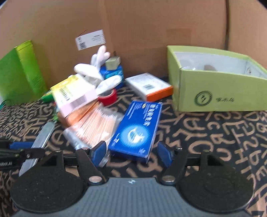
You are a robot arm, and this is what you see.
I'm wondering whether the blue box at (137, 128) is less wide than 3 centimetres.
no
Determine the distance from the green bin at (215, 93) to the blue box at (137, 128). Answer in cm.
15.1 centimetres
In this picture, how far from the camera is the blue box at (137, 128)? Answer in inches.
7.1 inches
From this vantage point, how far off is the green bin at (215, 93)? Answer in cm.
18.0 centimetres
